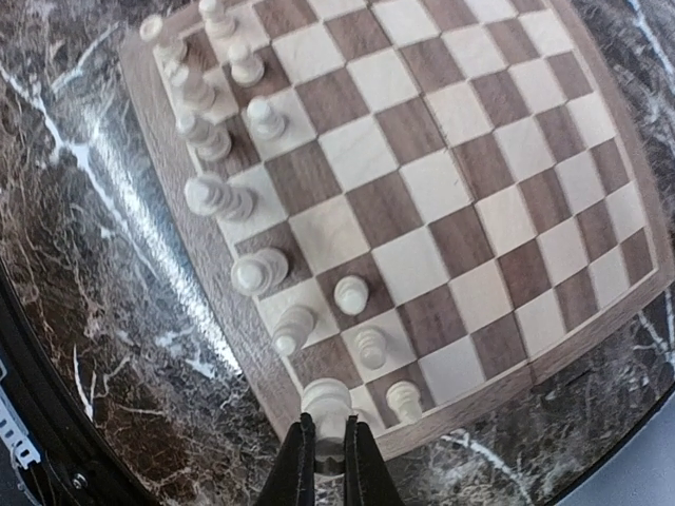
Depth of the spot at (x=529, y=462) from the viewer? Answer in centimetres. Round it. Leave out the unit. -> 21
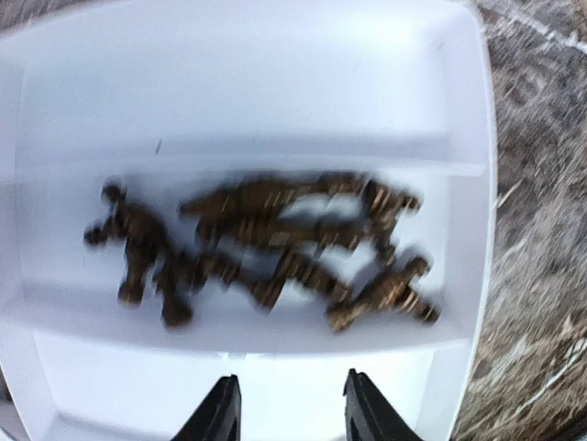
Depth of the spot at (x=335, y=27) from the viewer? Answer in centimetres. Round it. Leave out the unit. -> 14
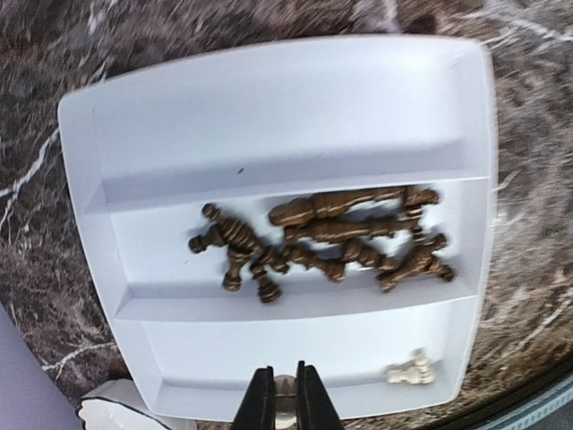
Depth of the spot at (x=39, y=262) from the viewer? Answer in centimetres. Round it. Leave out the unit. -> 23
